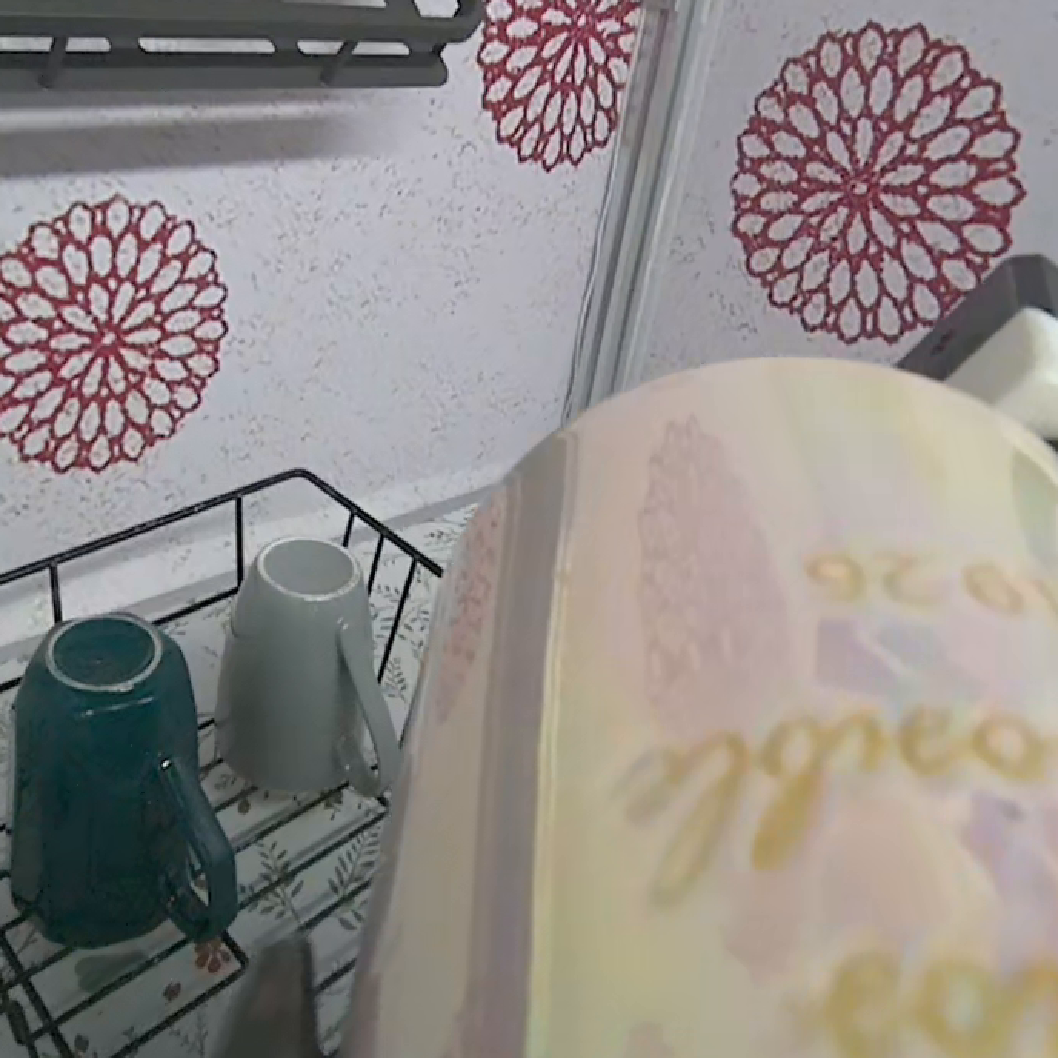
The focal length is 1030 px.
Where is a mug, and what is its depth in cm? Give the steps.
Position in the image: (120, 831)
Opposite edges: (105, 615), (127, 939)
Span in the image = √((127 - 105)² + (939 - 615)²) = 325 px
Actual span ≈ 13.1 cm
Distance = focal length × actual span / span in the image = 1030 × 13.1 / 325 = 41.5 cm
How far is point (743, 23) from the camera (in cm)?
76.2
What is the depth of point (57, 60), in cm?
43.4
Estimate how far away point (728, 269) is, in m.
0.819
